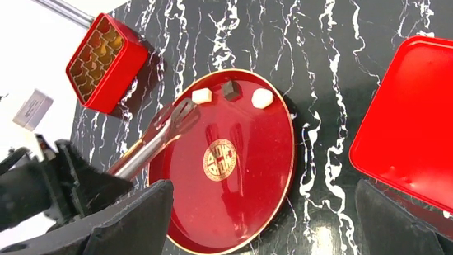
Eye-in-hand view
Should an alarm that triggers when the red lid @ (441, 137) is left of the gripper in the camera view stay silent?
yes
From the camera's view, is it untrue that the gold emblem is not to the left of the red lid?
yes
